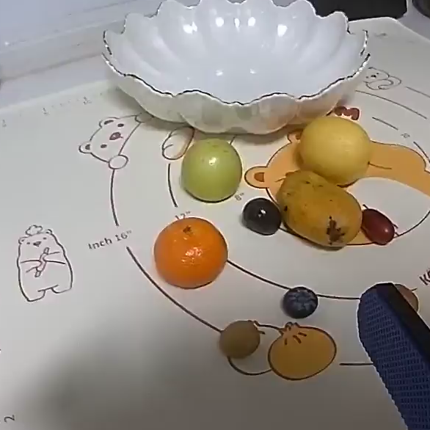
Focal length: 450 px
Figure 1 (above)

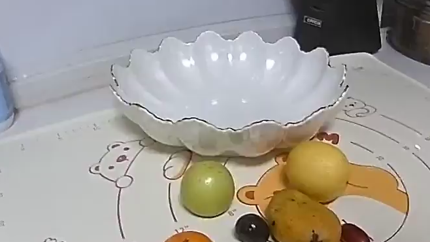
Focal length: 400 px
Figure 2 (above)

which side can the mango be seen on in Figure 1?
Right.

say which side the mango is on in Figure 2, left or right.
Right.

